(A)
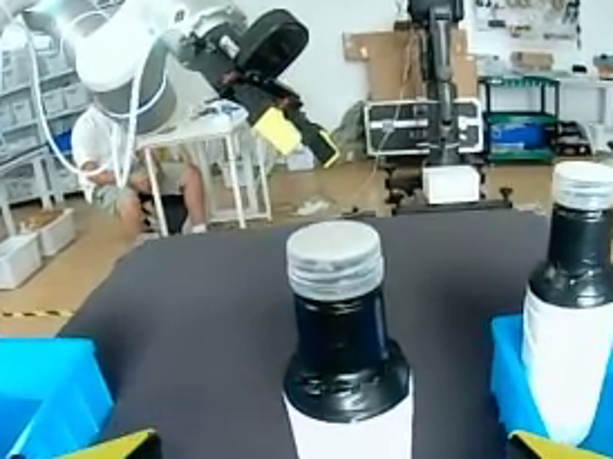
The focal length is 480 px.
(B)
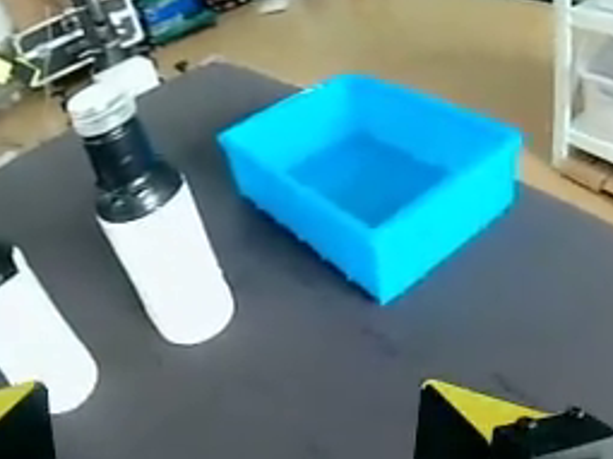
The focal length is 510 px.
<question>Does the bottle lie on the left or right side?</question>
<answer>left</answer>
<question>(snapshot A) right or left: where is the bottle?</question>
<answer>right</answer>
